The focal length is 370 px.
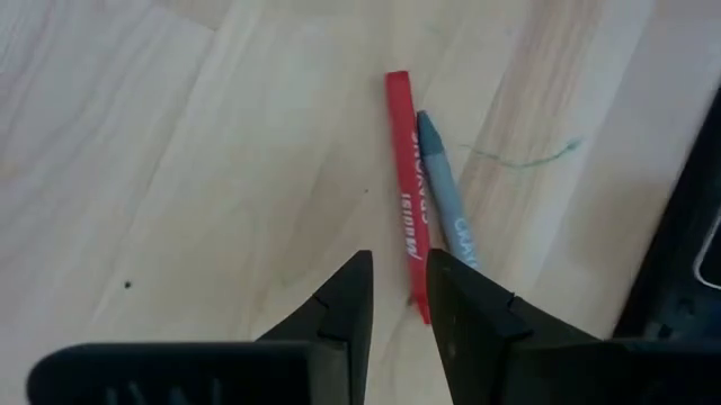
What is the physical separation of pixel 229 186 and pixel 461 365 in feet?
0.28

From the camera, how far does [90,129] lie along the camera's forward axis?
106 millimetres

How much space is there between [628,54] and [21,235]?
0.22m

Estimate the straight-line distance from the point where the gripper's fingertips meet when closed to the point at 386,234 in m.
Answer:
0.02

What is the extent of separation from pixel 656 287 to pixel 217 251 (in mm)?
173

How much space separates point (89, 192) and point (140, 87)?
3.5 centimetres

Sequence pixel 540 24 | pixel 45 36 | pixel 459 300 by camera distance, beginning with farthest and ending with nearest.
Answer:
pixel 540 24 → pixel 45 36 → pixel 459 300

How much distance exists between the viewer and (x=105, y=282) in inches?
4.34

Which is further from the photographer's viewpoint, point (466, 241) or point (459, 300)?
point (466, 241)

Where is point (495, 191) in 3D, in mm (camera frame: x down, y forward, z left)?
(-5, 134, -48)

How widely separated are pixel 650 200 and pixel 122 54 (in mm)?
200

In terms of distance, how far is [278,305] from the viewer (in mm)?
122

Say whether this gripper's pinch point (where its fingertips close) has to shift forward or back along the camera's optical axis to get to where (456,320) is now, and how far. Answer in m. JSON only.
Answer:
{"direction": "back", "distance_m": 0.037}

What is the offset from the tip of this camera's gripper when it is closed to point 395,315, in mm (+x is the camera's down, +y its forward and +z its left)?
(20, 21, -1)

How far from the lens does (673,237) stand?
150mm

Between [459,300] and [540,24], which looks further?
[540,24]

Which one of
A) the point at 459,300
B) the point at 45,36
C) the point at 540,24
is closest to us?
the point at 459,300

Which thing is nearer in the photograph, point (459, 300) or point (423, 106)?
point (459, 300)

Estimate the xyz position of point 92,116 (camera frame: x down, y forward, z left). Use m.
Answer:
(-0.026, 0.106, 0.080)

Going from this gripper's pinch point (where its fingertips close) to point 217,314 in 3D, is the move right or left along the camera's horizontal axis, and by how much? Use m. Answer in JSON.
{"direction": "left", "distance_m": 0.057}

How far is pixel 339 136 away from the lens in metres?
0.12

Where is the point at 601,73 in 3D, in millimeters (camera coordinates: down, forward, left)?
(-51, 140, -92)

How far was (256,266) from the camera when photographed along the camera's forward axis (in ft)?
0.39

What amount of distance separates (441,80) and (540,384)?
0.10 meters

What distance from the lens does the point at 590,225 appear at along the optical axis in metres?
0.14

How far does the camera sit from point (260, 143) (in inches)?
4.58

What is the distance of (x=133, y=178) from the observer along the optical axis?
0.359ft
